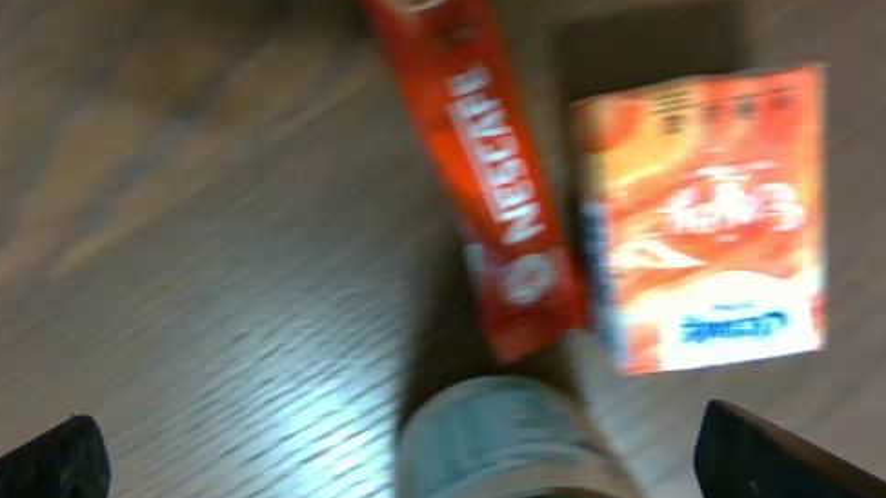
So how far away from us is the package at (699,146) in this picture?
0.139 m

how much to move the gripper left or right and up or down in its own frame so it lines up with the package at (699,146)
right by 0.073 m / up by 0.035 m

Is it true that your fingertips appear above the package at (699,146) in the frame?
no

